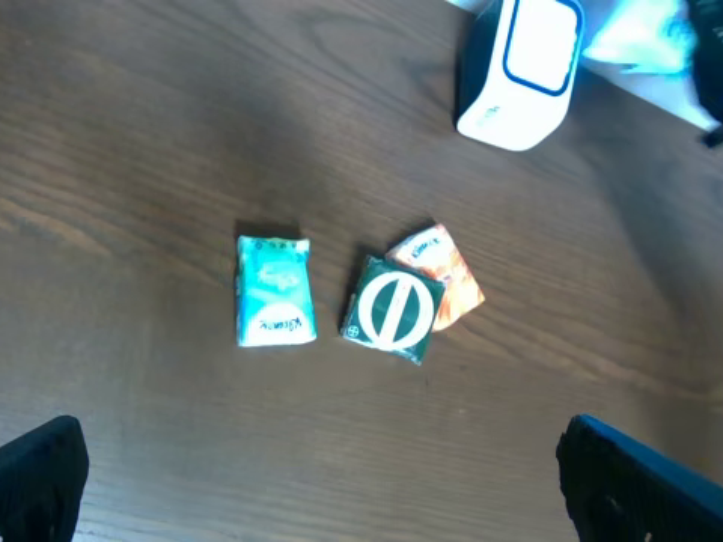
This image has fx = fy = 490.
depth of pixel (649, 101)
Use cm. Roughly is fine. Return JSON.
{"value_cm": 61}

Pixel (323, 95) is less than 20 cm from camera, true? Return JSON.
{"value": false}

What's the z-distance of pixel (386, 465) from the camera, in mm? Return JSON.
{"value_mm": 370}

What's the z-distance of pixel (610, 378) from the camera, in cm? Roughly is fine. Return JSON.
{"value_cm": 49}

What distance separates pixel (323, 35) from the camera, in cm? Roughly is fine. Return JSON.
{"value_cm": 43}

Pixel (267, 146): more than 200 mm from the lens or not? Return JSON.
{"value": true}

